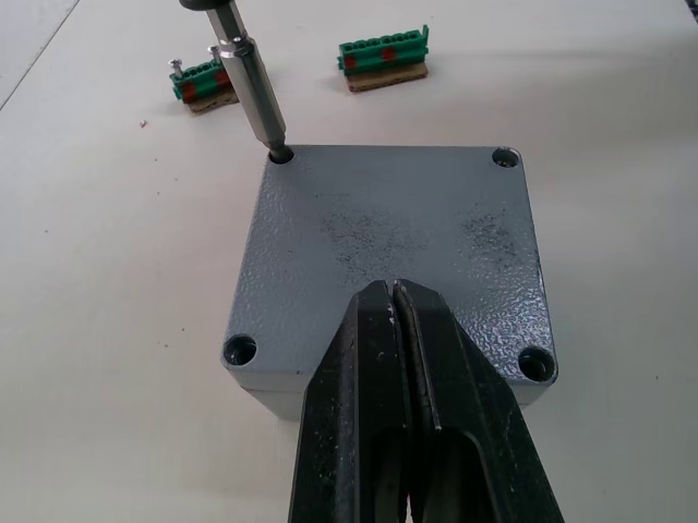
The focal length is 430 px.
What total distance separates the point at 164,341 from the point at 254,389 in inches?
2.39

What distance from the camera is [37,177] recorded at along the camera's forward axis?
0.632 ft

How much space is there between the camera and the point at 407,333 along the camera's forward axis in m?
0.086

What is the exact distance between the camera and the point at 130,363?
0.144 m

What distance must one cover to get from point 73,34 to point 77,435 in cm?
23.3

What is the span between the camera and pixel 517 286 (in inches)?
4.00

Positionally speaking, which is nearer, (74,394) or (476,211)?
(476,211)

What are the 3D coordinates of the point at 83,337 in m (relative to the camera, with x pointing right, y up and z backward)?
(-0.095, -0.027, -0.151)

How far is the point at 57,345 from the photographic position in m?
0.149

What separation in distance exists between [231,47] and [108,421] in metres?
0.120

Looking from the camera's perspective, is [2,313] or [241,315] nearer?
[241,315]

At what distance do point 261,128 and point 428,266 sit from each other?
0.210 feet

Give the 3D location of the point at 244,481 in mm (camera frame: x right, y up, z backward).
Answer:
(-30, -64, -123)

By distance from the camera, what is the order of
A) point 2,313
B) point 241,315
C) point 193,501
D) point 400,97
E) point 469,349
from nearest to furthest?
point 469,349 < point 241,315 < point 193,501 < point 2,313 < point 400,97

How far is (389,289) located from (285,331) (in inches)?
1.03

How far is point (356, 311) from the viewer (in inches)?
3.47

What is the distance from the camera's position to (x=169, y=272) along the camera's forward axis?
0.530ft

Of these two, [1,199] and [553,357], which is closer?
[553,357]

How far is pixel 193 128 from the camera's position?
205mm

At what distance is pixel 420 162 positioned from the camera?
0.122 meters

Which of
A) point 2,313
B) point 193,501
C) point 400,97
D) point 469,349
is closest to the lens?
point 469,349

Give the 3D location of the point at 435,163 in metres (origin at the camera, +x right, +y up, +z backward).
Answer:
(0.024, 0.027, -0.121)
